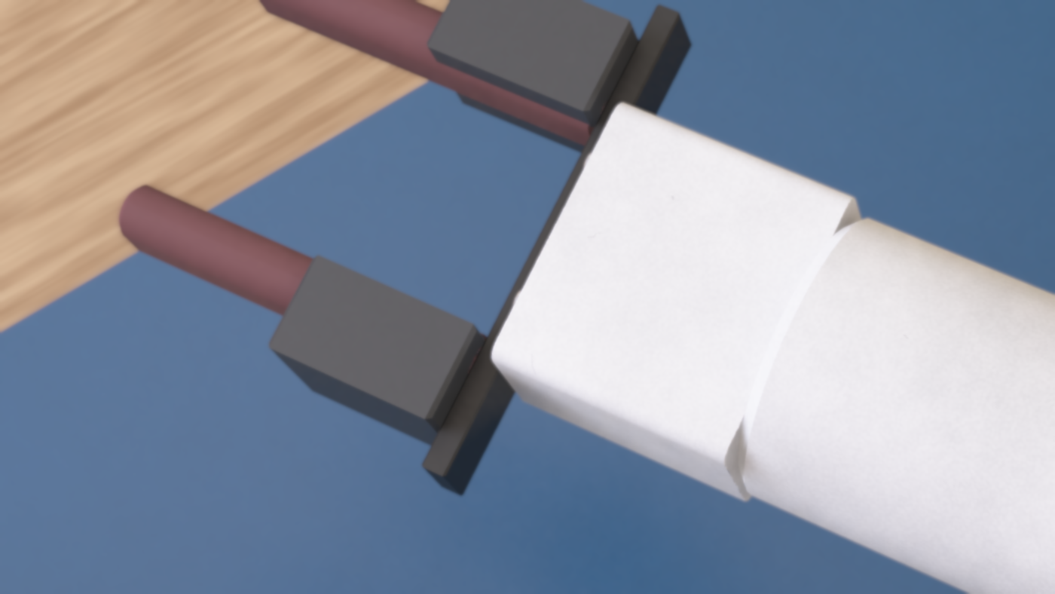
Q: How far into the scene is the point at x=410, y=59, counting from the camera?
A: ~683 millimetres
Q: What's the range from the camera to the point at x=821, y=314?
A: ~618 millimetres
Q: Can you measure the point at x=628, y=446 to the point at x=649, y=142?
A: ~68 millimetres
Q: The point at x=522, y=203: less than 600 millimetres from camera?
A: Nope
